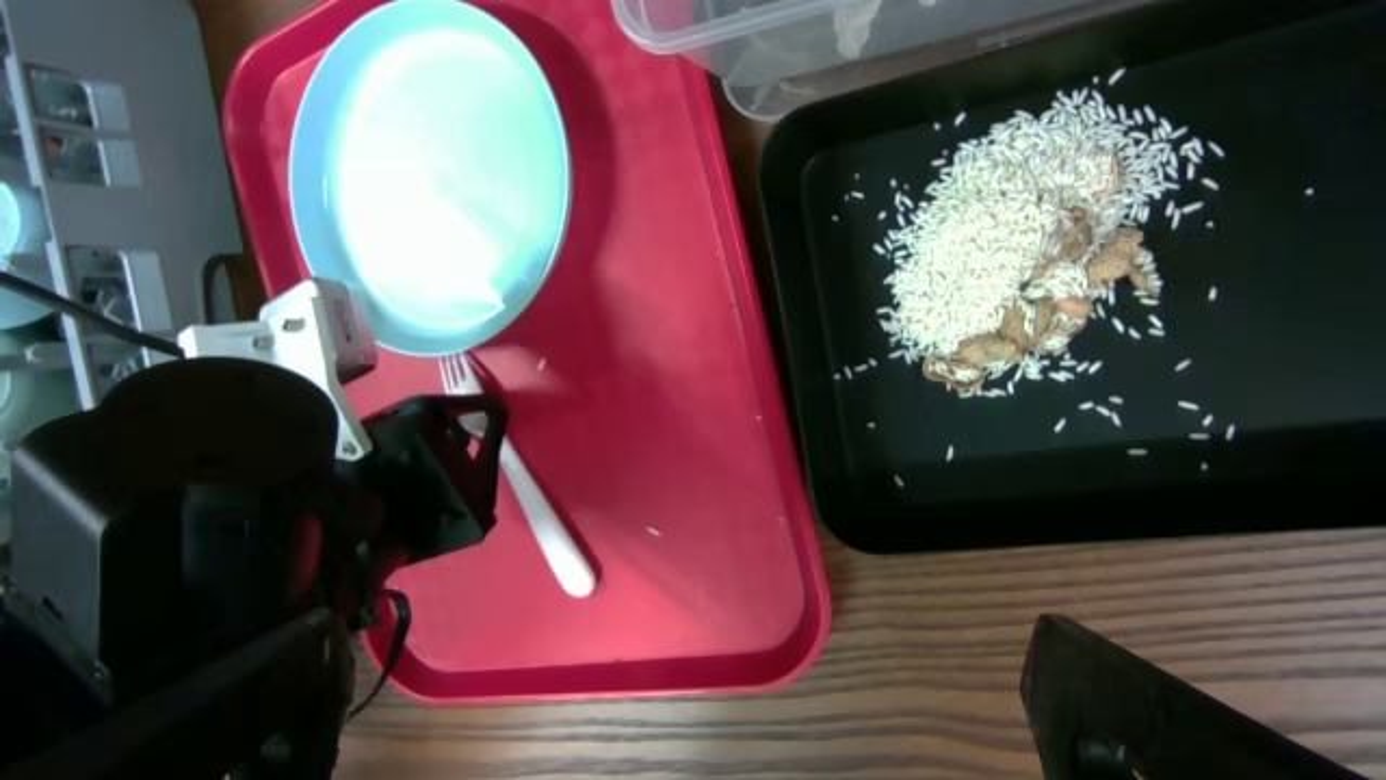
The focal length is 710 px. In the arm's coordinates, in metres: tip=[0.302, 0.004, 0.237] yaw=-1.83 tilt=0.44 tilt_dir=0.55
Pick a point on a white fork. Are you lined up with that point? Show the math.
White fork: at (566, 560)
Where the gripper would land: (862, 401)
Offset right in the image: about -0.153 m
Offset up in the image: about -0.094 m
Image right, in the arm's axes = (cos(yaw), sin(yaw)) = (cos(-1.83), sin(-1.83)) = (-0.256, -0.967)
Image up, in the arm's axes = (-sin(yaw), cos(yaw)) = (0.967, -0.256)
Move = offset right * image right + offset up * image up = -0.153 * (-0.256, -0.967) + (-0.094) * (0.967, -0.256) = (-0.052, 0.172) m
Target = tip + move = (0.302, 0.004) + (-0.052, 0.172) = (0.250, 0.176) m
Distance to move = sqrt((-0.052)^2 + 0.172^2) = 0.180 m
Lined up (within 0.02 m)? 0.180 >= 0.02, so no
